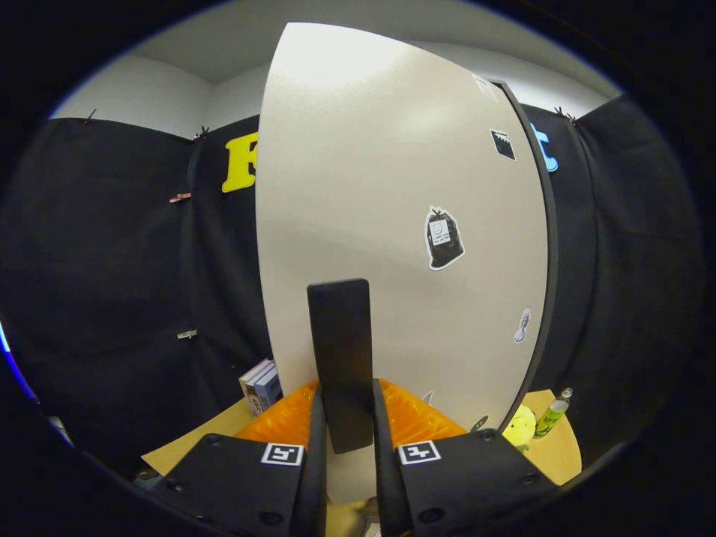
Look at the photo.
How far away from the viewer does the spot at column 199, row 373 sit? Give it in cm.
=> From where the picture was taken, the spot at column 199, row 373 is about 81.5cm away.
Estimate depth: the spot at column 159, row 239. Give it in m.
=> From where the picture was taken, the spot at column 159, row 239 is about 0.725m away.
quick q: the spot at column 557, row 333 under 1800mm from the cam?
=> Yes.
